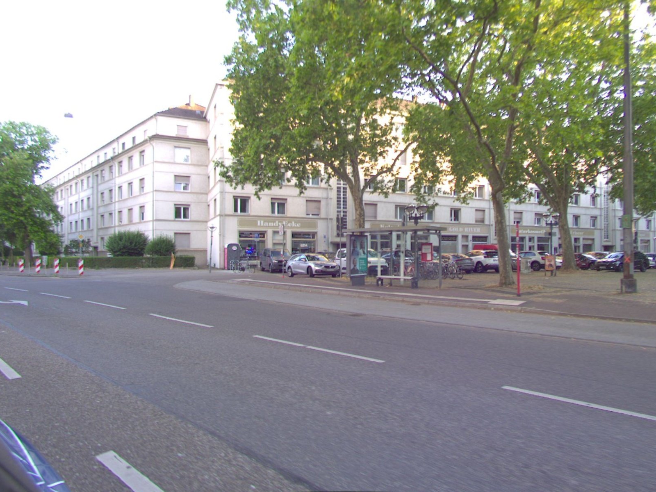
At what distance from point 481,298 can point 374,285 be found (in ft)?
20.9

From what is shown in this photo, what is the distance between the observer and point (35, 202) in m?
48.2

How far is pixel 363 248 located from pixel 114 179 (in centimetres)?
4567

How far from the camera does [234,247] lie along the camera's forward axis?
36618 millimetres

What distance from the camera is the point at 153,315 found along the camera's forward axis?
35.0 feet

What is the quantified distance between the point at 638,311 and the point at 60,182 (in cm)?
9025

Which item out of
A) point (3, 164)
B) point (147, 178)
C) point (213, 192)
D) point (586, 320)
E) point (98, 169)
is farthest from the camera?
point (98, 169)

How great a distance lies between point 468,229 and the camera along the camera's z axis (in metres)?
48.5

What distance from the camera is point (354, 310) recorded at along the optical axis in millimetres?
12141

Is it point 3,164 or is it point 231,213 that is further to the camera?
point 3,164

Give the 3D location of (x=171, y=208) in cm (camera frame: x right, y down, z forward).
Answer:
(-1653, -389, 4430)

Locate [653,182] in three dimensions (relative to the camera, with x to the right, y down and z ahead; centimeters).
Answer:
(2124, -403, 2574)

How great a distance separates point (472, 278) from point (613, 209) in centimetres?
4955

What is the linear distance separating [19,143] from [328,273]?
158ft

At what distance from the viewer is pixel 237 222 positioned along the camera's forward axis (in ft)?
124

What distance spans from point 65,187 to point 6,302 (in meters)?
69.7

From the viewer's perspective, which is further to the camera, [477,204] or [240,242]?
[477,204]

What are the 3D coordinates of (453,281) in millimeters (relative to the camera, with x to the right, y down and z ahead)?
(6473, 1805, 20793)

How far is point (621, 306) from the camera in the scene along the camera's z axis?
1096cm

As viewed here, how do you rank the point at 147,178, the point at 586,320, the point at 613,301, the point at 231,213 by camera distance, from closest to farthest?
the point at 586,320
the point at 613,301
the point at 231,213
the point at 147,178

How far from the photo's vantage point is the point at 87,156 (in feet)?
204

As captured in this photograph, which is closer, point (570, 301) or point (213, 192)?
point (570, 301)

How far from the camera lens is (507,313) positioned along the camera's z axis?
1135 cm
